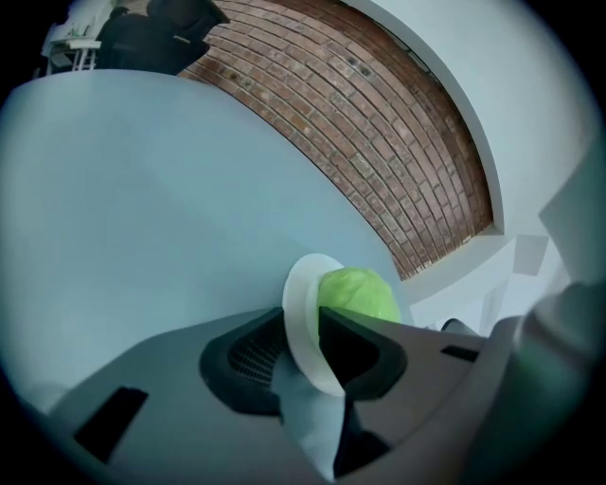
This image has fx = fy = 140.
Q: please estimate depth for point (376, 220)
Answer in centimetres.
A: 64.7 cm
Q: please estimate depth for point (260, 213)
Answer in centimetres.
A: 16.1 cm
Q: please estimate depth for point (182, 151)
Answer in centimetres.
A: 12.2 cm
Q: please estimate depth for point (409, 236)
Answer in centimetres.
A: 65.1 cm
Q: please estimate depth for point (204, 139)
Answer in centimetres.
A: 16.2 cm
